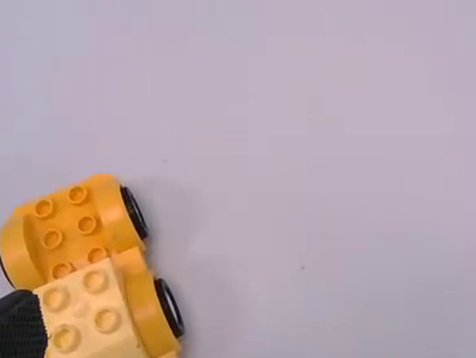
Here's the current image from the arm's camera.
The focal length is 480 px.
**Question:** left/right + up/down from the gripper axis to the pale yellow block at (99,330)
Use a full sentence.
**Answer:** The in-plane displacement from the gripper axis to the pale yellow block at (99,330) amounts to 6.3 cm to the left and 6.6 cm down.

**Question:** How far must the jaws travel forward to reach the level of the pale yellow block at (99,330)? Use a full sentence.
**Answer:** In the pointing direction, the distance still to close between the jaws and the pale yellow block at (99,330) is 5.6 cm.

